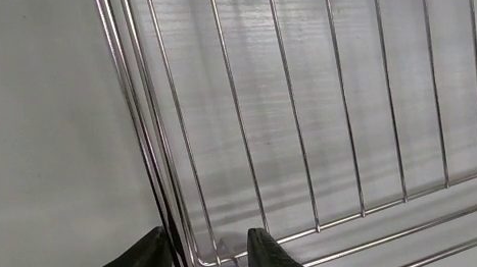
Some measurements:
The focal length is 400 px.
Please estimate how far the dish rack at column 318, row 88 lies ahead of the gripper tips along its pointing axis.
The dish rack: 108 mm.
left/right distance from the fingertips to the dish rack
60 mm right.
